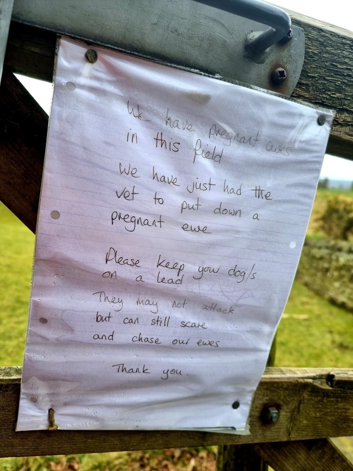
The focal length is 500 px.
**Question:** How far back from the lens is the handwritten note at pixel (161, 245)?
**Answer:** Estimated at 39.7 cm.

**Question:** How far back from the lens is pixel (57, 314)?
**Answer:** Estimated at 38.3 cm.

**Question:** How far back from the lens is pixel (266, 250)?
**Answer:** Estimated at 43.1 cm.

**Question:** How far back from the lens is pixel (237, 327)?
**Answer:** Estimated at 43.9 cm.

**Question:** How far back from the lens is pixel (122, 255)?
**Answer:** Estimated at 38.9 cm.

